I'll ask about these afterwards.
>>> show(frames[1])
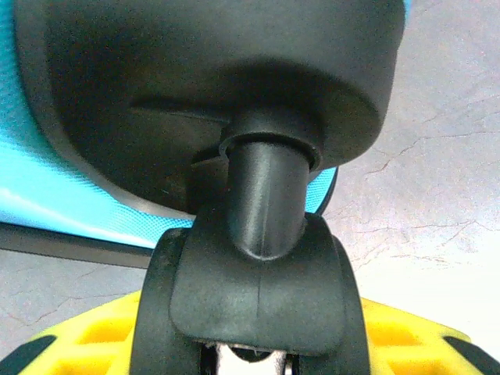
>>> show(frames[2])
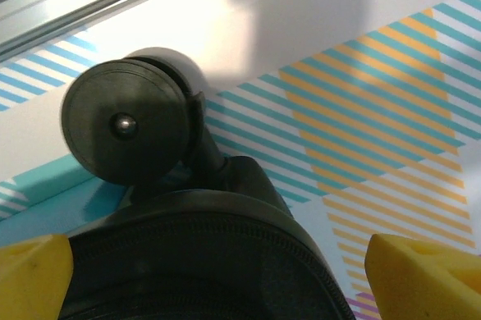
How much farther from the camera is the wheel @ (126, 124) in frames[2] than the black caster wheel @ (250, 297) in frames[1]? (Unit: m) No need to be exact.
0.09 m
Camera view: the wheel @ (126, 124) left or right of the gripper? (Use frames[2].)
Left
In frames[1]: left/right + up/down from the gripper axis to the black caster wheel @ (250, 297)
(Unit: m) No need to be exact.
Right by 0.00 m, then up by 0.03 m
